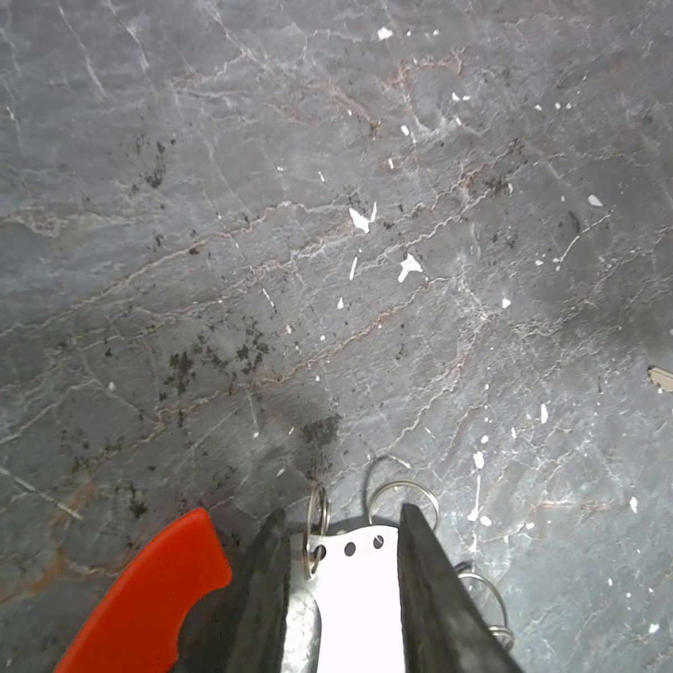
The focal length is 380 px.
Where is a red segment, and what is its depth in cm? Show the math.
Location: (156, 588)
Edges: (116, 581), (180, 626)
Apparent span = sqrt((180 - 116)**2 + (626 - 581)**2) = 78 px
True span ~ 1.9 cm
Distance = focal length * true span / apparent span = 380 * 1.9 / 78 = 9.3 cm
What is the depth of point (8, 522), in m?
0.09
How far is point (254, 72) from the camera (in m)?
0.13
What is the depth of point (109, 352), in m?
0.10
